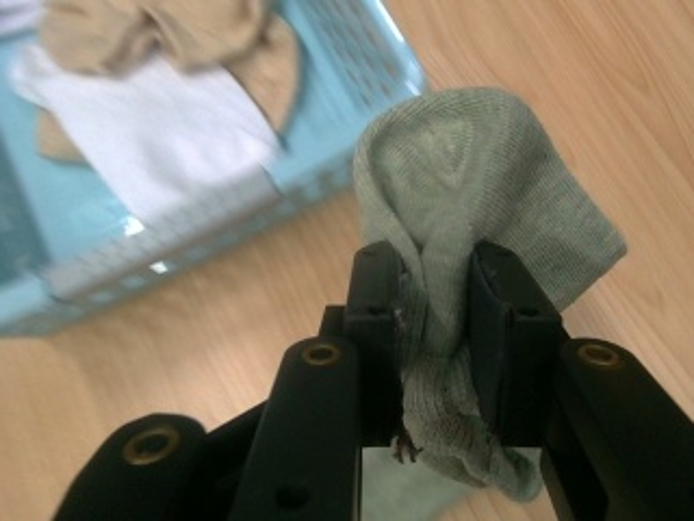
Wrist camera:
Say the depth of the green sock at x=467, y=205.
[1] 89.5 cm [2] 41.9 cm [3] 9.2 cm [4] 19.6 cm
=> [3] 9.2 cm
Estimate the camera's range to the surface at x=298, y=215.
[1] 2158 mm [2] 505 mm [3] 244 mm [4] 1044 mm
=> [3] 244 mm
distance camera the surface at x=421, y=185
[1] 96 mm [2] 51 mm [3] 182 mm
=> [1] 96 mm
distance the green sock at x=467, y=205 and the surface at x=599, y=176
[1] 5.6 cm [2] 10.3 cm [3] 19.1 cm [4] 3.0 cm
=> [3] 19.1 cm
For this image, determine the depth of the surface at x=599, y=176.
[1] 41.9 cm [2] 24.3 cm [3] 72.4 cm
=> [2] 24.3 cm
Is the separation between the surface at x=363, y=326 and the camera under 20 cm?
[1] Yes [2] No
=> [1] Yes
